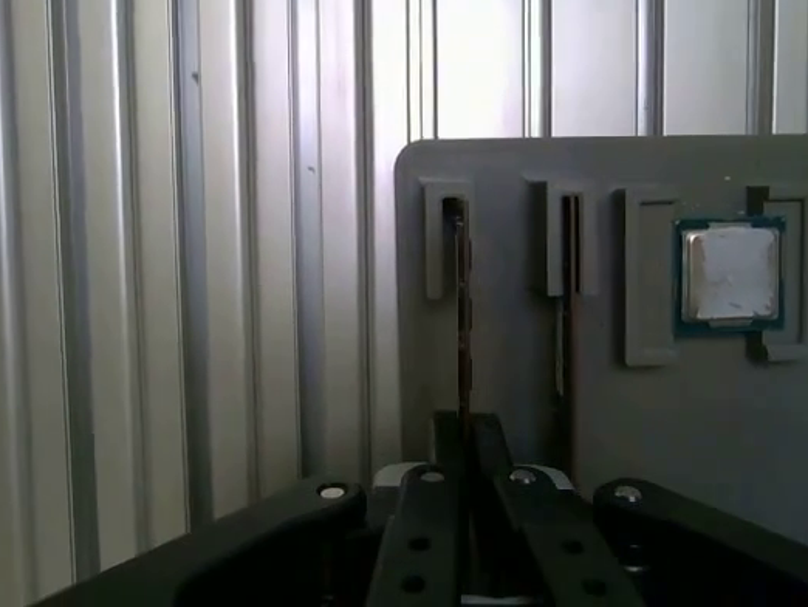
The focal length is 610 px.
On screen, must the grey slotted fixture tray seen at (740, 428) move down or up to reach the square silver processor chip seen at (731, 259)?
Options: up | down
up
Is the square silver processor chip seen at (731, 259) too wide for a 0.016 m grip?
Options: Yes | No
Yes
